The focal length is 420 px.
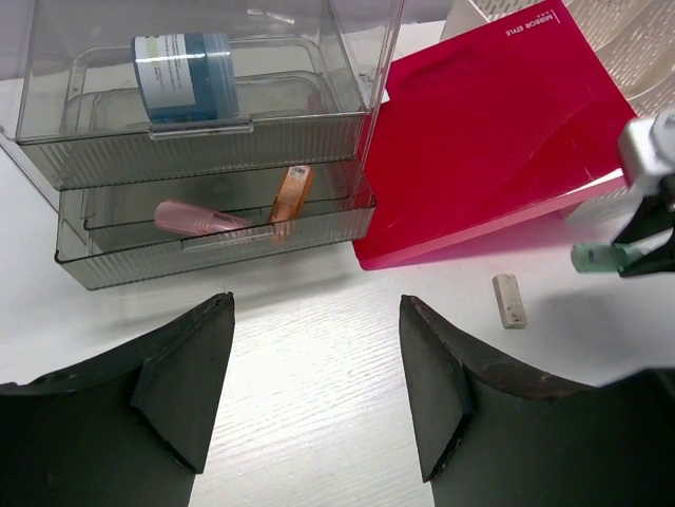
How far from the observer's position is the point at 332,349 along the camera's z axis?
1.254ft

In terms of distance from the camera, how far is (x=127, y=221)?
0.39 m

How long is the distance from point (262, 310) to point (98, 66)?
0.27 m

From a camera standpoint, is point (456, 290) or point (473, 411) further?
point (456, 290)

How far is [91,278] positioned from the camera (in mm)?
314

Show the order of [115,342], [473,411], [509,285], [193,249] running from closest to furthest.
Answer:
1. [473,411]
2. [193,249]
3. [115,342]
4. [509,285]

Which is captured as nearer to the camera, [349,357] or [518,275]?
[349,357]

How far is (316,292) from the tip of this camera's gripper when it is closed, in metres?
0.26

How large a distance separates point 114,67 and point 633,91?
649mm

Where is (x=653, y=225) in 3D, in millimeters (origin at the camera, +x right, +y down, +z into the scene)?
(263, -26, 333)

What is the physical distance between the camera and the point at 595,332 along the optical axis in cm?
41.4

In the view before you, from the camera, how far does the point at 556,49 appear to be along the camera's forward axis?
459mm

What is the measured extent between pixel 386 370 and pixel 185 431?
295 mm

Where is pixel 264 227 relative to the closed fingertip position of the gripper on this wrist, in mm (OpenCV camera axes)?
(-45, -40, 170)

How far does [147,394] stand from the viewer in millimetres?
81

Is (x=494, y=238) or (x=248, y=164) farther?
(x=494, y=238)

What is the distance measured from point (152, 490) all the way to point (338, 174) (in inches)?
13.19

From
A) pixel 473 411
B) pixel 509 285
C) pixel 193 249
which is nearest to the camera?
pixel 473 411

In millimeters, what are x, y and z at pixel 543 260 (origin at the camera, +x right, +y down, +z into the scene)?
(235, 3, 451)

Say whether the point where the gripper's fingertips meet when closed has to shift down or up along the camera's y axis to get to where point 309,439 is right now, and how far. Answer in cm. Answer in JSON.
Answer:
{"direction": "down", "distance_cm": 13.5}

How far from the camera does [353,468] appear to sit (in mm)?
335

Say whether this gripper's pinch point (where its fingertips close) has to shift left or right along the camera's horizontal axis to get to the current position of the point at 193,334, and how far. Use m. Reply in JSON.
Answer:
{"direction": "left", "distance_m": 0.030}

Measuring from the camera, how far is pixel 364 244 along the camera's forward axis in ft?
1.42

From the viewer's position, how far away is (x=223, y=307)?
135mm

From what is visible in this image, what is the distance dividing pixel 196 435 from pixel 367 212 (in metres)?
0.26

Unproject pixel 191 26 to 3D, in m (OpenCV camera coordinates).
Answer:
(-0.126, -0.210, 0.374)

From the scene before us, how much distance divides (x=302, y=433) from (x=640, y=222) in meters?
0.33
